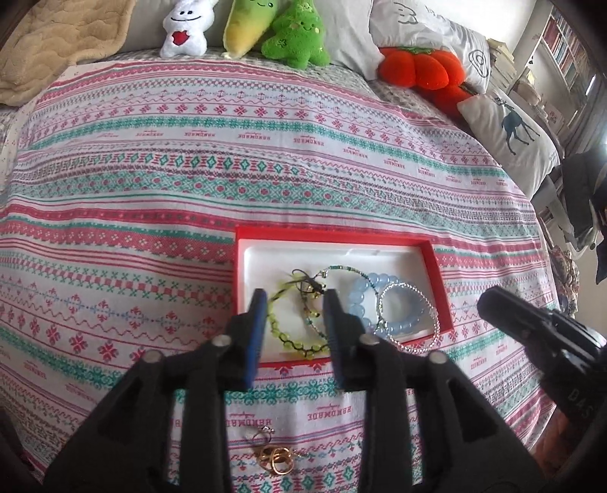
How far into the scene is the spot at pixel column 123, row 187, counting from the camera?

0.186 m or so.

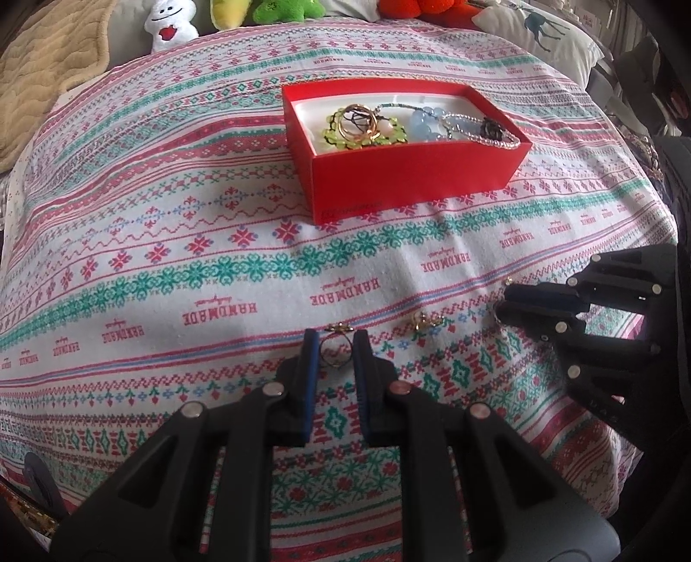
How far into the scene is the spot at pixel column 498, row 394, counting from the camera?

0.116 m or so.

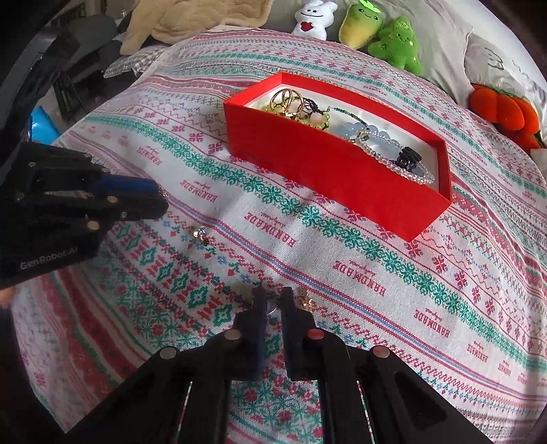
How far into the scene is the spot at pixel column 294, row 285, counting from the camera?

0.130 m or so.

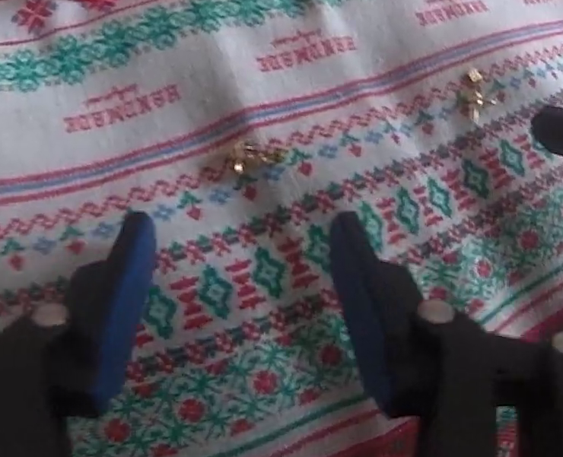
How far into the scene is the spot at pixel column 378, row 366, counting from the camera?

0.085 m or so.

